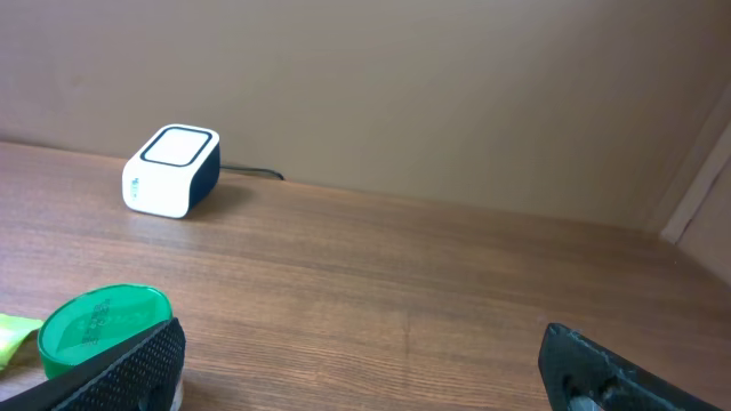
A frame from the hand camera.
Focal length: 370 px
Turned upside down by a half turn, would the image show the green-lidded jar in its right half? yes
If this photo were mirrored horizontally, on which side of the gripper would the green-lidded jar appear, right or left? right
